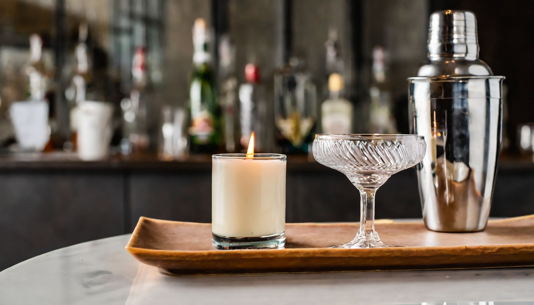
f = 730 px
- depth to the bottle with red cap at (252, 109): 5 ft.
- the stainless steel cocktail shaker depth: 3 ft.
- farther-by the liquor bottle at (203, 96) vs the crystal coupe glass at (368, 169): 3 ft.
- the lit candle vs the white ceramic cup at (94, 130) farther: The white ceramic cup.
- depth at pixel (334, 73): 5 ft.
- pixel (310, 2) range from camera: 6 ft.
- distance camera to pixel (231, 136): 5 ft.
